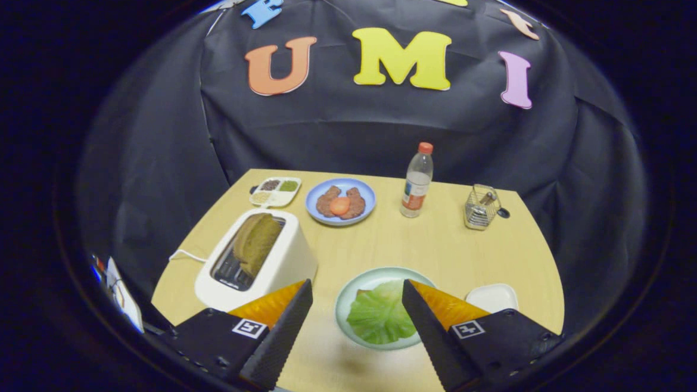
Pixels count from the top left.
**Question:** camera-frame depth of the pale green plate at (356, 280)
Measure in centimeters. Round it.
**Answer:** About 34 centimeters

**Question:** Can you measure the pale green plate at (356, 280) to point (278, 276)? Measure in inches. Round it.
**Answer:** About 7 inches

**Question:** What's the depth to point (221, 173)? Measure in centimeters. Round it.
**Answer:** About 84 centimeters

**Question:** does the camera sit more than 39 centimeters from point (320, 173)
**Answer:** Yes

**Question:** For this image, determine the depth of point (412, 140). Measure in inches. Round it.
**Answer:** About 27 inches

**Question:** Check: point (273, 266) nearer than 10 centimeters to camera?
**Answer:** No

